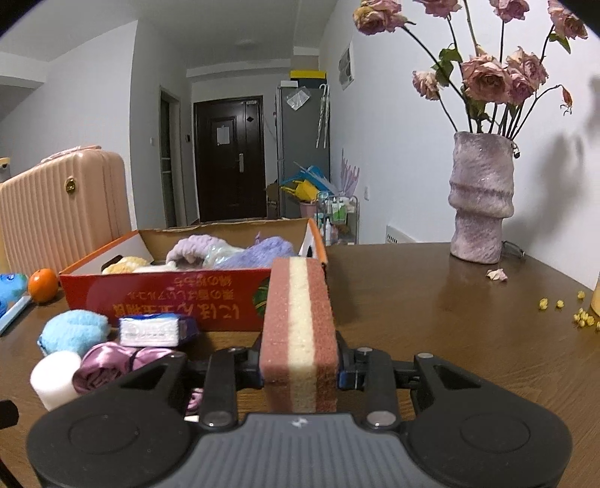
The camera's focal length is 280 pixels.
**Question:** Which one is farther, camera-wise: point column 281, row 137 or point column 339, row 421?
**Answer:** Point column 281, row 137

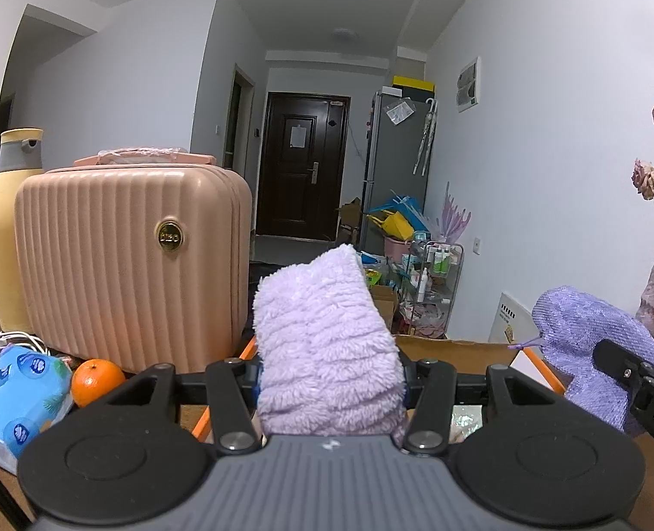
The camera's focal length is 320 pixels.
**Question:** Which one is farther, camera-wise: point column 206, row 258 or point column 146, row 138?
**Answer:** Point column 146, row 138

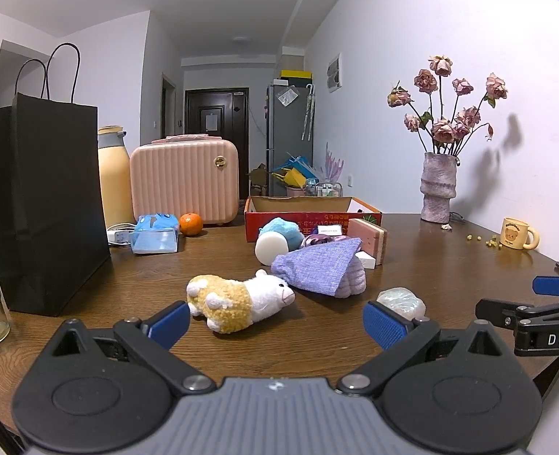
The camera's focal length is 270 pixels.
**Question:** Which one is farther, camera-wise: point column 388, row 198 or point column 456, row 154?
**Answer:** Point column 388, row 198

